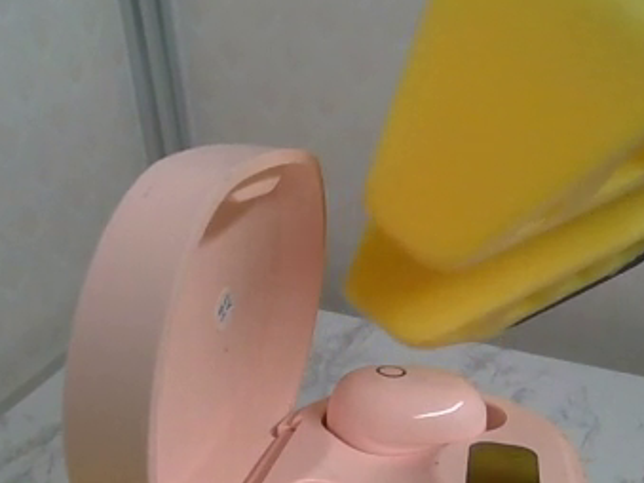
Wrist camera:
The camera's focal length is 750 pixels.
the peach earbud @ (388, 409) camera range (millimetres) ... 94
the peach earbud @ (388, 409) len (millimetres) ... 21
